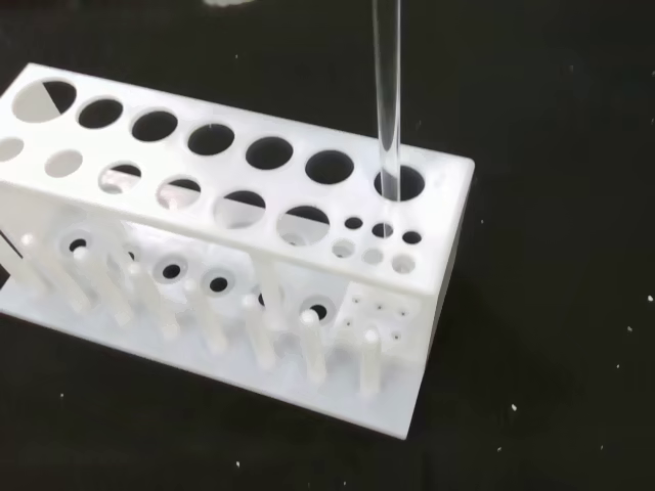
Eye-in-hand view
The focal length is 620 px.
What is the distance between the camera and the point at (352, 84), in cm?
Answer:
Approx. 42.1 cm.
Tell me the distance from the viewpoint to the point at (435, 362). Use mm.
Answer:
Approx. 313 mm.
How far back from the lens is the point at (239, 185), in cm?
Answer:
Approx. 26.7 cm.
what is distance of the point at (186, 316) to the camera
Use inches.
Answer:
Approx. 12.8 in.
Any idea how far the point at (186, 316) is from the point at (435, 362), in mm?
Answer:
Approx. 130 mm.
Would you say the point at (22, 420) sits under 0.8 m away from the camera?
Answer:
Yes.
